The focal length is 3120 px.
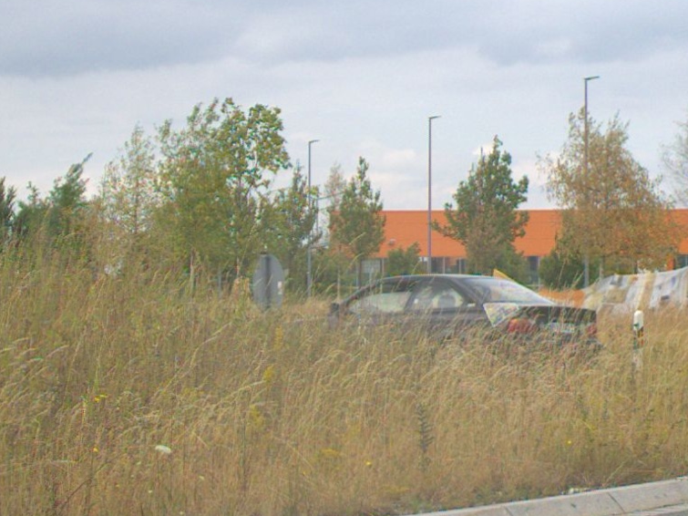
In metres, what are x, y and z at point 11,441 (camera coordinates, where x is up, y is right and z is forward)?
(-0.77, -1.41, 13.24)

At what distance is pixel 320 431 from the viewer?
1528 cm

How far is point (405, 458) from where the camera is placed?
49.9 ft

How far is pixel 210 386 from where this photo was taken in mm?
17312

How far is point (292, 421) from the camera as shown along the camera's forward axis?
17674 millimetres

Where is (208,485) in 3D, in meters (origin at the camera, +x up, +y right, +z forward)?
(-1.01, -0.61, 14.02)

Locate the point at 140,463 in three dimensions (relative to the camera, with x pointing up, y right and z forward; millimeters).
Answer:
(-897, -893, 13731)

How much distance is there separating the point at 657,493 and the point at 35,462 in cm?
346

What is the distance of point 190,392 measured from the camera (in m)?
17.4

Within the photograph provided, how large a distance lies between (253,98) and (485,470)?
6104cm

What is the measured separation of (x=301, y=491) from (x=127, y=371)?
3.51 metres

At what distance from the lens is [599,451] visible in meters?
16.6

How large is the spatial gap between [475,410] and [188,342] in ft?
7.21

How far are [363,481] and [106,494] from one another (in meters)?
1.40

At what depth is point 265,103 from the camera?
76.1 m

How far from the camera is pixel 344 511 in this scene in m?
14.1

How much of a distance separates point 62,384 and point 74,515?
3.38 metres

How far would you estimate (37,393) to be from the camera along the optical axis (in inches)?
632
